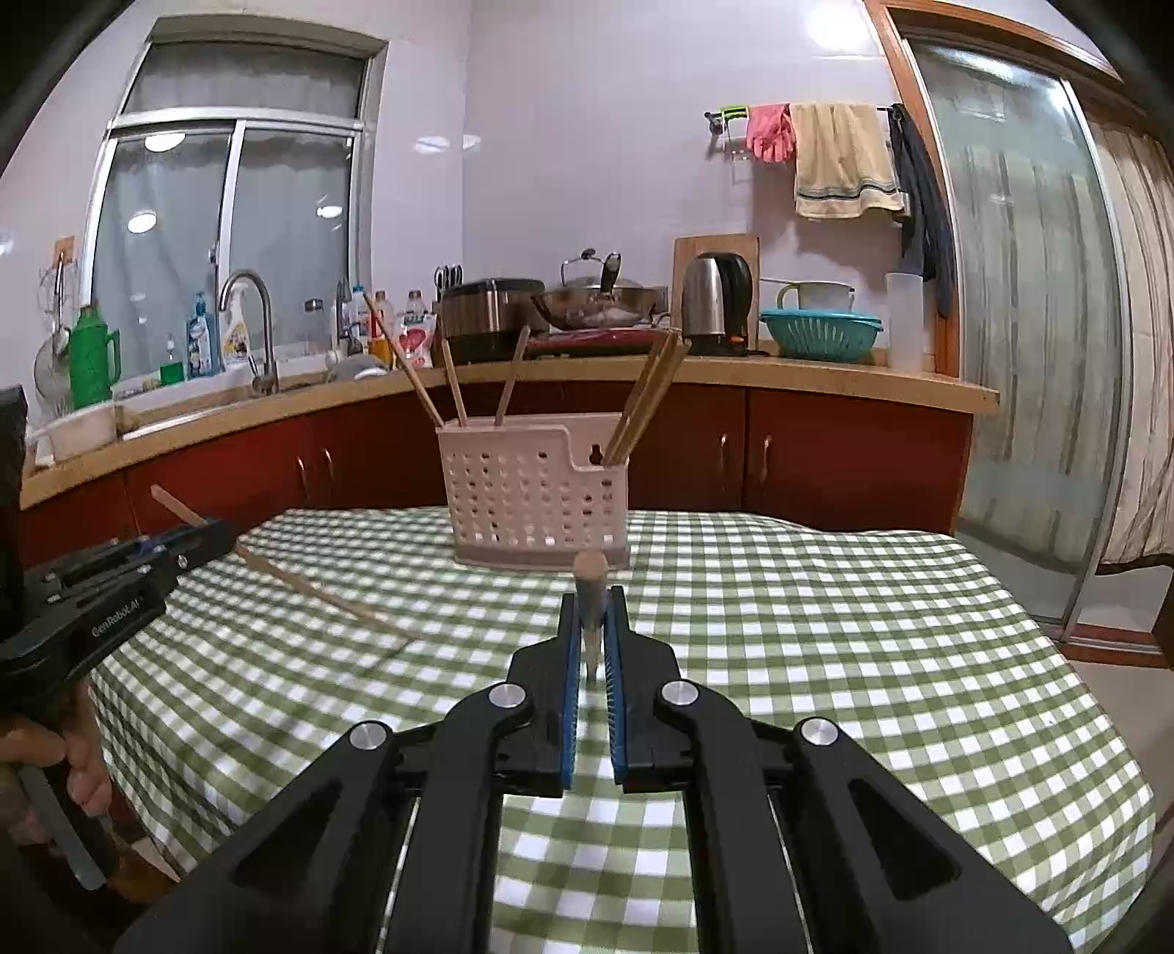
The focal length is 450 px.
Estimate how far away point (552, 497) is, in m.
0.419
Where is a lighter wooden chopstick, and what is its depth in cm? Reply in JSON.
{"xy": [662, 343], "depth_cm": 32.7}
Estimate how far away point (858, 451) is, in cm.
59.5
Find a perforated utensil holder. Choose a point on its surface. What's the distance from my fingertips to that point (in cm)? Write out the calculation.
Where the fingertips would meet: at (594, 620), depth ≈ 12.9 cm
Perforated utensil holder: at (532, 501), depth ≈ 42.3 cm
Forward = object depth - fingertip depth = 42.3 - 12.9 = 29.4 cm
Right of the fingertips ≈ -5.6 cm
Down from the fingertips ≈ -3.2 cm
Total distance = √(forward² + right² + down²) = √(29.4² + (-5.6)² + (-3.2)²) = 30.1 cm
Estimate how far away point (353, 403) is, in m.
0.840
